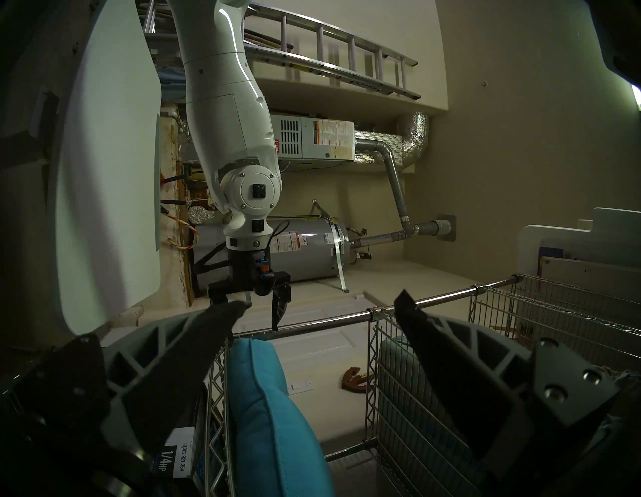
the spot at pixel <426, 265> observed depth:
10 feet
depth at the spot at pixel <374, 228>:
10 feet
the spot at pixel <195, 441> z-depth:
1 foot
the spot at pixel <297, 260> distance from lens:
7 feet
